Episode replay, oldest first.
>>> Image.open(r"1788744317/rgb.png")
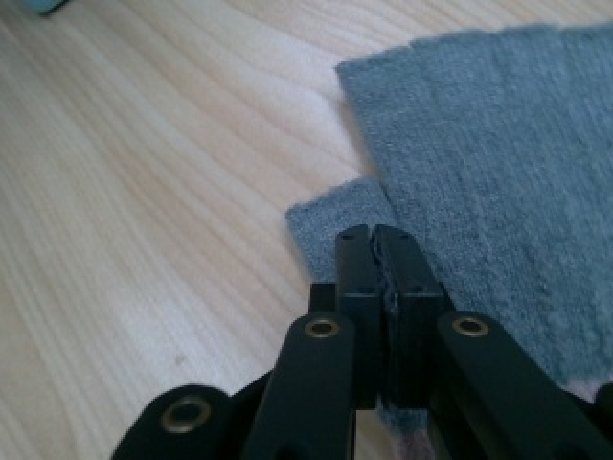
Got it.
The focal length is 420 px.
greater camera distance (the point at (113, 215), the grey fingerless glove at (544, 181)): point at (113, 215)
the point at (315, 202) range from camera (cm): 11.3
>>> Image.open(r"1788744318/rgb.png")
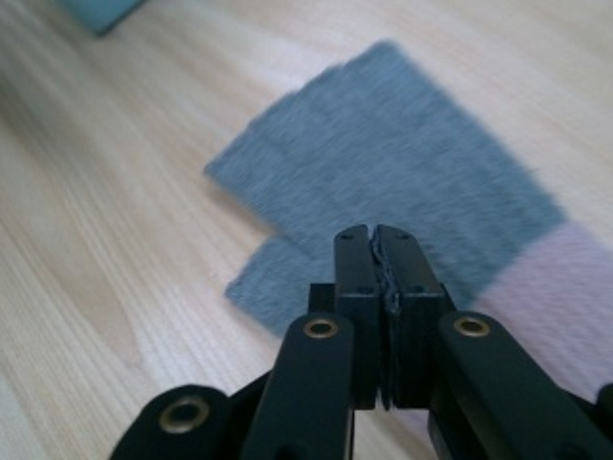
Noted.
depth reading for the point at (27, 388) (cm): 14.9
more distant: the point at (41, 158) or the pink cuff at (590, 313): point at (41, 158)
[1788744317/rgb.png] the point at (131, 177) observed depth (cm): 13.3
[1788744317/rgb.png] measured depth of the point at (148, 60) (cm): 14.4
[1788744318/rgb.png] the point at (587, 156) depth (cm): 14.6
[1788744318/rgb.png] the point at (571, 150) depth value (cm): 14.7
